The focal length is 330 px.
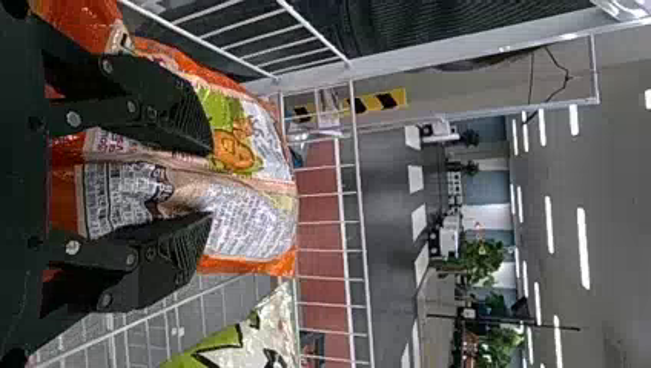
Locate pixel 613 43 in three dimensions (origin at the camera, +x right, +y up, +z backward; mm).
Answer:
(1302, 630, -1491)

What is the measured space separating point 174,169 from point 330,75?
192 mm

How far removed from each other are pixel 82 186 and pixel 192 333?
145 millimetres

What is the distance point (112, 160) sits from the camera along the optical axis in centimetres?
14.4

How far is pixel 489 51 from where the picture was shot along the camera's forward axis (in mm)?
268

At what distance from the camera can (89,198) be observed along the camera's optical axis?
13.7cm

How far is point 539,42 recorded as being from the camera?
0.26 m

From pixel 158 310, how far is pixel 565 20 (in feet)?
1.16

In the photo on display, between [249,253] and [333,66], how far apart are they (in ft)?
0.61

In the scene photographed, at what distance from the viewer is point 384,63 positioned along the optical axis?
0.30 m

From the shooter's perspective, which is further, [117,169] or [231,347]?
[231,347]

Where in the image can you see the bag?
(254, 203)

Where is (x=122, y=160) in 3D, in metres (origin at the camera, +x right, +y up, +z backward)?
(-0.091, 0.010, -0.147)

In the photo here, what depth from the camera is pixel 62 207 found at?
0.443 ft

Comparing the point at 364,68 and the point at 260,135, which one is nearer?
the point at 260,135

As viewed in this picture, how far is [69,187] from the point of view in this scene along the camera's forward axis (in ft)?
0.45

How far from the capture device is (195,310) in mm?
244

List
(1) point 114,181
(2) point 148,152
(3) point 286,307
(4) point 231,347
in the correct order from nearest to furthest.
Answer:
1. (1) point 114,181
2. (2) point 148,152
3. (4) point 231,347
4. (3) point 286,307
